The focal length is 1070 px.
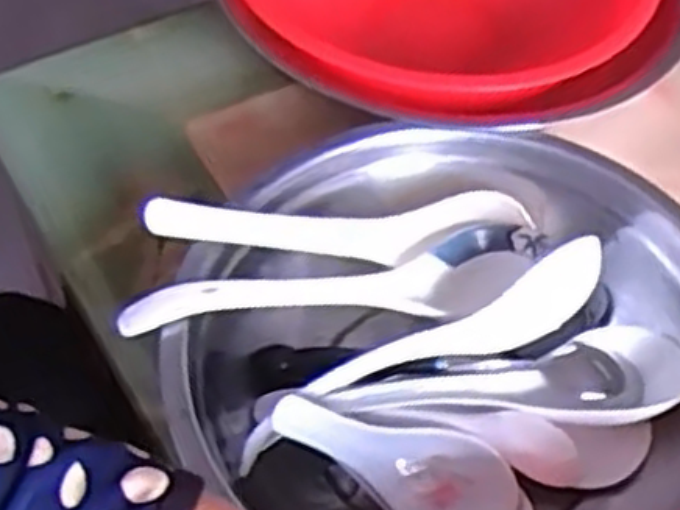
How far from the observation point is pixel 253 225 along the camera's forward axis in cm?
49.9

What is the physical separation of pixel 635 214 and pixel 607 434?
0.123 meters

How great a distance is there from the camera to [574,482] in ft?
1.586

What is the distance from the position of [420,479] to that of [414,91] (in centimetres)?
20.9

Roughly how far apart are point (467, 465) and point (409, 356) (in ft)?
0.188

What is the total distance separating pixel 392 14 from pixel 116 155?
0.200 m

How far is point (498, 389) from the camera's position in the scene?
505 millimetres

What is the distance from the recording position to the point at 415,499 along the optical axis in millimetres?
474

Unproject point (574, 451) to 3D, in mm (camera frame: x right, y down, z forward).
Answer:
(106, 89, 480)

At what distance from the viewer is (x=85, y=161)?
0.625m

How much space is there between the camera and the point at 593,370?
0.522 meters

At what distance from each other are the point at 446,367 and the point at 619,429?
0.281ft

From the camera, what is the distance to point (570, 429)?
490 millimetres

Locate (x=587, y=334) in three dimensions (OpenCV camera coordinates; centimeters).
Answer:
(12.2, 3.9, 52.5)

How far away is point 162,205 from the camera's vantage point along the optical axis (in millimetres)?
490

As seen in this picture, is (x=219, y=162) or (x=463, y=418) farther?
(x=219, y=162)

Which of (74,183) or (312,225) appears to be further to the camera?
(74,183)

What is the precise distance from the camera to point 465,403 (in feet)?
1.599

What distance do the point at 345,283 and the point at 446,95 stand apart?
127 millimetres

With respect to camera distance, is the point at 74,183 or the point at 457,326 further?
the point at 74,183

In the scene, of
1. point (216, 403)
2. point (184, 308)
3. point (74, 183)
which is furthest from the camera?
point (74, 183)

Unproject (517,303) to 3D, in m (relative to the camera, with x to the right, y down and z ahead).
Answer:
(0.084, 0.023, 0.506)

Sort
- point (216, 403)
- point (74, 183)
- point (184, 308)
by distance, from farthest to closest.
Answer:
point (74, 183) > point (216, 403) > point (184, 308)
